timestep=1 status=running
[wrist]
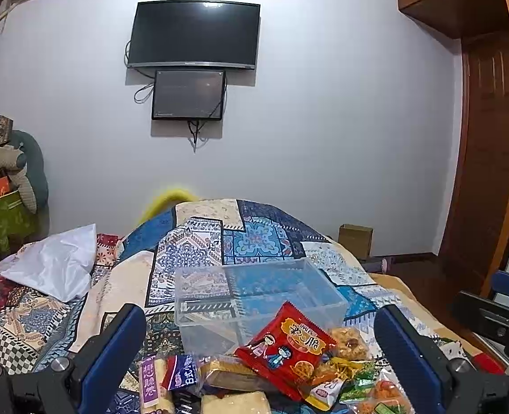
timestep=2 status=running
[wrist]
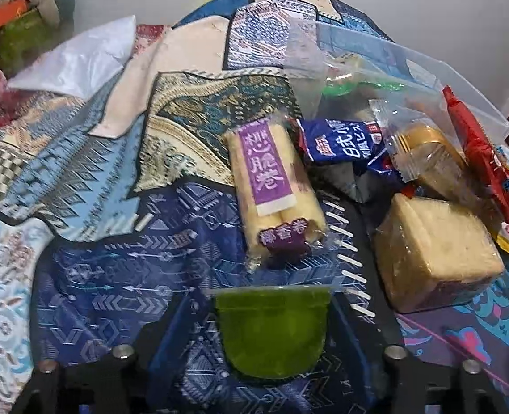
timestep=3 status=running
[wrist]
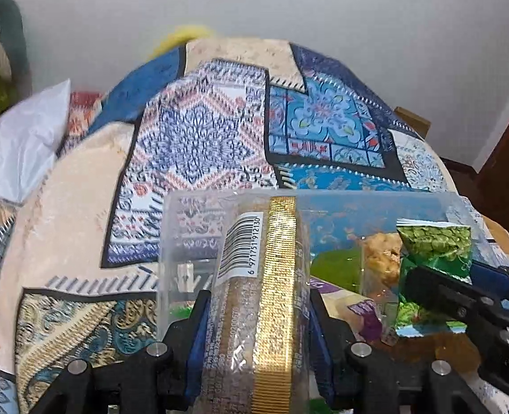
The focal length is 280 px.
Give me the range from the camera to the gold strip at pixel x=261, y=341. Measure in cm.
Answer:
It's roughly 7.9 cm from the lens.
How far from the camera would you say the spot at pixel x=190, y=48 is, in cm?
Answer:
Close to 44.1 cm.
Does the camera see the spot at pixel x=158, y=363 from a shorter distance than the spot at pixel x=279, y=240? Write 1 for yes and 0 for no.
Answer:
1
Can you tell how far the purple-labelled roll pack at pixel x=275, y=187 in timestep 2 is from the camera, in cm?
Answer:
Around 15.7 cm.
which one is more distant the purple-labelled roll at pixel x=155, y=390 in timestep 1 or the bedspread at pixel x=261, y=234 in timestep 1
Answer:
The bedspread.
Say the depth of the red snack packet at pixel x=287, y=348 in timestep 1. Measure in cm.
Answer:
It's 28.9 cm away.
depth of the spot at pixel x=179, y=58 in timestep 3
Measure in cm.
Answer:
It's 43.2 cm away.
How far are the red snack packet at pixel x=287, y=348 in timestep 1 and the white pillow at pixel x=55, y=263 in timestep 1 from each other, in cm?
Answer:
90.1 cm or so.
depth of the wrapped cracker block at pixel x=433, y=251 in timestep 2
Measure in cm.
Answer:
The wrapped cracker block at pixel x=433, y=251 in timestep 2 sits about 11.2 cm away.
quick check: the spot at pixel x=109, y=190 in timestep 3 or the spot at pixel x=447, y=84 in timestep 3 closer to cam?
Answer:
Closer: the spot at pixel x=109, y=190 in timestep 3
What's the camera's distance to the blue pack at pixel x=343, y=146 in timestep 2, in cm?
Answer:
Close to 15.8 cm.
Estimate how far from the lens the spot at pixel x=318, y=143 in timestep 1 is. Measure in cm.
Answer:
The camera is 164.6 cm from the spot at pixel x=318, y=143 in timestep 1.
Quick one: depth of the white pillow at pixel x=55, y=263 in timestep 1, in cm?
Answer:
It's about 78.0 cm away.
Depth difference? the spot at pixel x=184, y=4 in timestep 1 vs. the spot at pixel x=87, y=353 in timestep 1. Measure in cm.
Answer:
Around 115.1 cm deeper.
